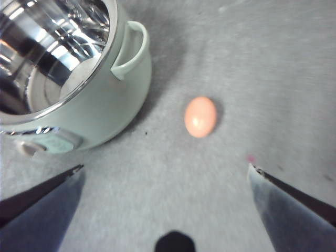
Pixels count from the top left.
The real width of the egg at (x=200, y=116) is roughly 45 mm.
